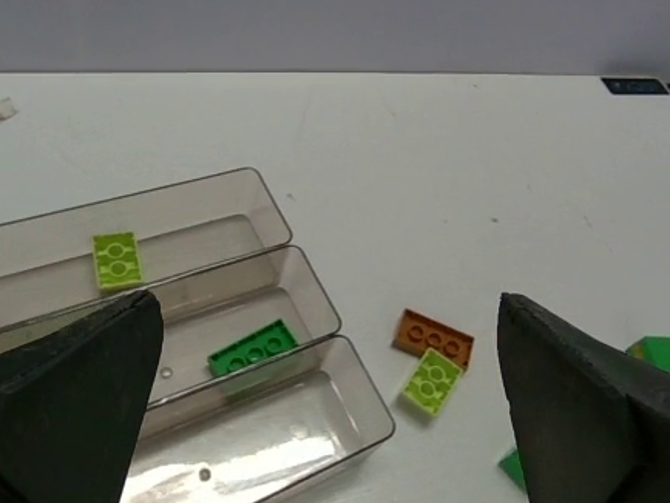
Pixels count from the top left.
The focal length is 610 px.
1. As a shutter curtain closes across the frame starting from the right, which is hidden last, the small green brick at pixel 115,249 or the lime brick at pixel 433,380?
the small green brick
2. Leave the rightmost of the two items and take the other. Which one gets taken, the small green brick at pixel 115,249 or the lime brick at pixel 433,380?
the small green brick
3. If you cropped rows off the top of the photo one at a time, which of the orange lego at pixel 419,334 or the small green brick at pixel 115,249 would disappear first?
the small green brick
